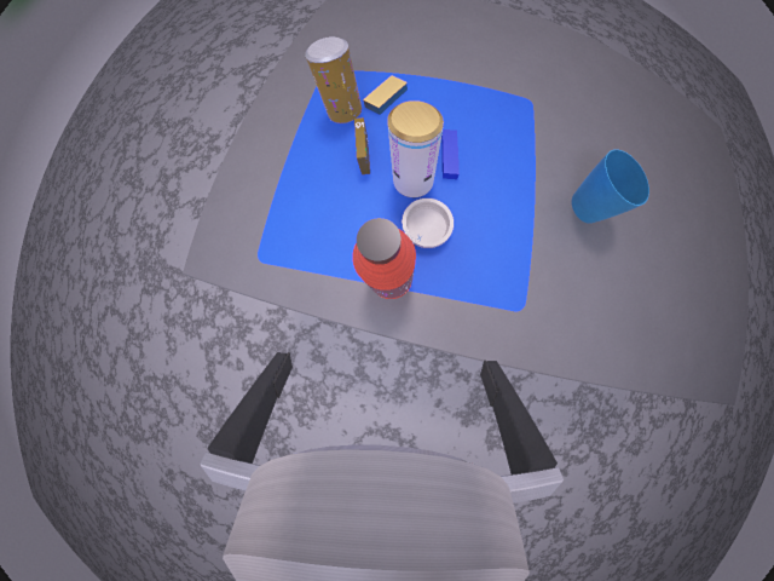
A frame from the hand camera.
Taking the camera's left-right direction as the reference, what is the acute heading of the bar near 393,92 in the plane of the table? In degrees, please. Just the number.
52
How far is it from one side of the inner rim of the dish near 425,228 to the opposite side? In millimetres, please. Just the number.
53
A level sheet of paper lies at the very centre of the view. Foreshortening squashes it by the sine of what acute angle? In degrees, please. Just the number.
83
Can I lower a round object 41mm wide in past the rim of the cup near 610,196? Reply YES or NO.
YES
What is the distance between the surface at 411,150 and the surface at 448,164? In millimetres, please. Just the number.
120
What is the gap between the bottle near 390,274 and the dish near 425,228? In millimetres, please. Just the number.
21
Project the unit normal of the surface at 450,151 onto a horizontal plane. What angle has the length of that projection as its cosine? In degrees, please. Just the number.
89
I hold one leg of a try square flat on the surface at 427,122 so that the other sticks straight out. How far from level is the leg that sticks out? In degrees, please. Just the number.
90
